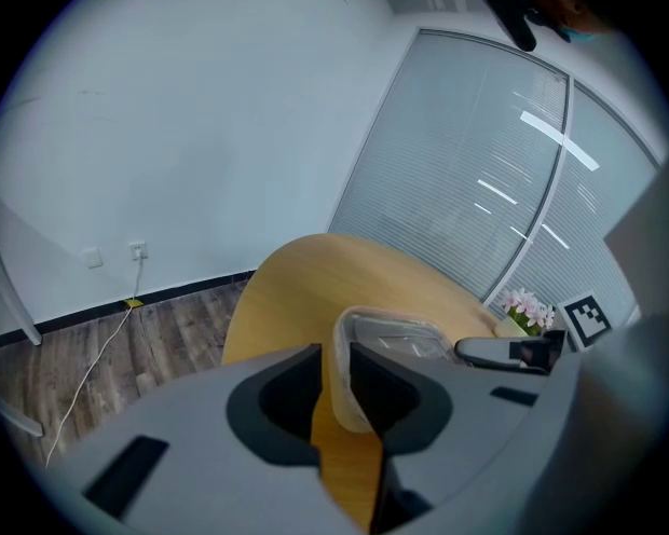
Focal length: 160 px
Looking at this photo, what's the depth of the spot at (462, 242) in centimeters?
67 centimeters

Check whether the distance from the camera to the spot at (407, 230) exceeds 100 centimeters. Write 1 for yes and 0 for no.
0

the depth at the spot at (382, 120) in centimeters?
75 centimeters

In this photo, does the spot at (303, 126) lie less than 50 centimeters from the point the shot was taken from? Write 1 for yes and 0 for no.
0

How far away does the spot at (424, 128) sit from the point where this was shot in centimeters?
64 centimeters

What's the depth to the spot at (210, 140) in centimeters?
48 centimeters

